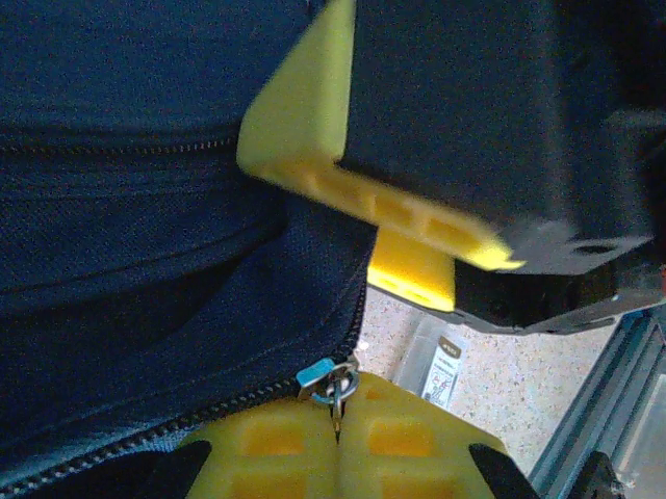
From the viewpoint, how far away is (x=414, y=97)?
62 mm

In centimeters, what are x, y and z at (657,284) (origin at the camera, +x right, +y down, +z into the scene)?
(6.1, 0.7, 7.5)

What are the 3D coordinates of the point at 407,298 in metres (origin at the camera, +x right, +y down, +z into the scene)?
(0.025, 0.017, 0.137)

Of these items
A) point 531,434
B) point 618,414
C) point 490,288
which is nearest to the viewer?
point 490,288

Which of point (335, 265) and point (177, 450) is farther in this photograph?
point (335, 265)

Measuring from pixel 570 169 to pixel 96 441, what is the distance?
0.284 feet

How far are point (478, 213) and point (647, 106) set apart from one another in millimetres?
35

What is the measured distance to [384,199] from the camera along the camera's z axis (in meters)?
0.067

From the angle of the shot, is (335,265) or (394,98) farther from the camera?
(335,265)

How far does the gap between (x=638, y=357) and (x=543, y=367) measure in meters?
0.211

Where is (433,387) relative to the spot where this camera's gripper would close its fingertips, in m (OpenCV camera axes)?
(0.064, 0.056, 0.170)

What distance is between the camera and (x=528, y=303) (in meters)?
0.117

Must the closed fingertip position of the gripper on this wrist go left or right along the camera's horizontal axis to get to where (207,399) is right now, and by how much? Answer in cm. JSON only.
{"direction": "left", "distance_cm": 2.4}

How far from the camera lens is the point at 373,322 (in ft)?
0.868

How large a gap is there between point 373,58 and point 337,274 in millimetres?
41

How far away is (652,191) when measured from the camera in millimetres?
80

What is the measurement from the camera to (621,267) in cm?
7.6

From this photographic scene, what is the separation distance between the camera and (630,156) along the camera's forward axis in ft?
0.199

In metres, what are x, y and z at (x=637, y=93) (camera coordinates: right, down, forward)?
(0.050, -0.026, 0.066)

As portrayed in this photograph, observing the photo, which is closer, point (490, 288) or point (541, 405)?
point (490, 288)

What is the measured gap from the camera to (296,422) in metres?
0.070

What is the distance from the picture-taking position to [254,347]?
0.077 m

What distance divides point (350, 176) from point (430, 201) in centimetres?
1.3

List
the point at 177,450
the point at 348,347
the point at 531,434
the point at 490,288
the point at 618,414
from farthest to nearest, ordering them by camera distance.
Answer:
1. the point at 618,414
2. the point at 531,434
3. the point at 490,288
4. the point at 348,347
5. the point at 177,450

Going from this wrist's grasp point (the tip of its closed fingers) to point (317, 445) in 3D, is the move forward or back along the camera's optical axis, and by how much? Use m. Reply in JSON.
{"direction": "back", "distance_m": 0.031}

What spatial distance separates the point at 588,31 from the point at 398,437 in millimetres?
80

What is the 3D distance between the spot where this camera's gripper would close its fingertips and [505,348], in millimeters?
287
